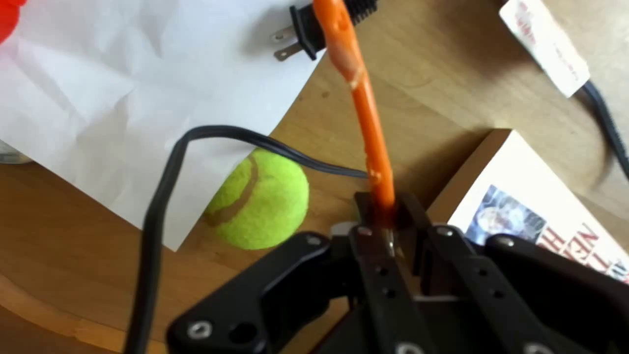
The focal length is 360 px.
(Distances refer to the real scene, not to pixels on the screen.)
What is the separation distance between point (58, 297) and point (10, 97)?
16.6 cm

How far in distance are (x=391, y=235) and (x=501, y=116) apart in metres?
0.133

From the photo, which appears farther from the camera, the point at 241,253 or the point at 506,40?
the point at 241,253

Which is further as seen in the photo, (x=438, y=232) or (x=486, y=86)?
(x=486, y=86)

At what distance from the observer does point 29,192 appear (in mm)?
243

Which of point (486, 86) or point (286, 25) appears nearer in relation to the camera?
point (286, 25)

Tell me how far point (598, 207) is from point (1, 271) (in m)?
0.449

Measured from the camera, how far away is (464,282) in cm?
9.3

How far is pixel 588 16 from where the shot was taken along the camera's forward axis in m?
0.210

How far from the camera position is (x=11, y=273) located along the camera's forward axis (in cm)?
27.2

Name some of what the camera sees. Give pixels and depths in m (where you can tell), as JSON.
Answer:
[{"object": "orange handle", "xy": [366, 107], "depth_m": 0.136}, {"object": "tennis ball", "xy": [265, 201], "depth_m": 0.187}, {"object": "black cord", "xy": [157, 211]}]

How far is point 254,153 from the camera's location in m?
0.194

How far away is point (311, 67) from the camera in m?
0.210

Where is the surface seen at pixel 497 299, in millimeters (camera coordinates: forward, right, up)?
(87, 43, -29)

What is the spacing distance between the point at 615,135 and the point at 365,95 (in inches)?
8.29

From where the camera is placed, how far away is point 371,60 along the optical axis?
0.215 m

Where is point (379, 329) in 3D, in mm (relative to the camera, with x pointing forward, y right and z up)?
(74, 13, -31)

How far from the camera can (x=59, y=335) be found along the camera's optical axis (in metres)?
0.279
